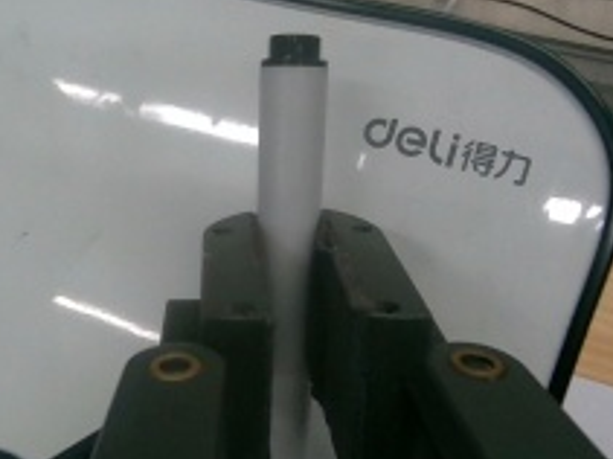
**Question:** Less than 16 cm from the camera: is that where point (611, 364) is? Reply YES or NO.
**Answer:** NO.

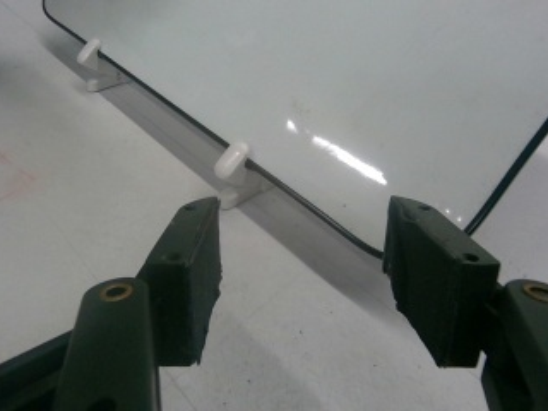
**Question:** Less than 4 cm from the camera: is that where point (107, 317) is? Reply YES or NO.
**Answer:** NO.

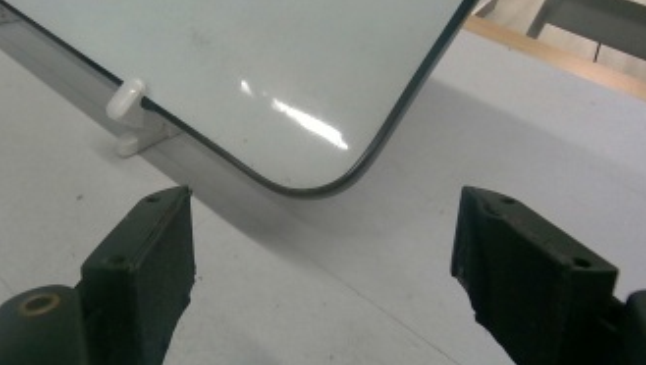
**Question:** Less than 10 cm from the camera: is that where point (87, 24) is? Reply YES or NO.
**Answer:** NO.

